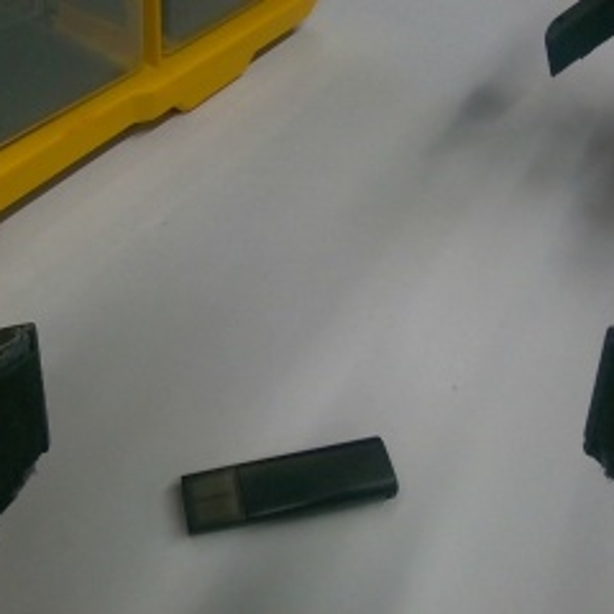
The distance from the camera to the small black USB stick near 331,477 is 6 inches.
A ruler laid along the small black USB stick near 331,477 would read about 2 inches.
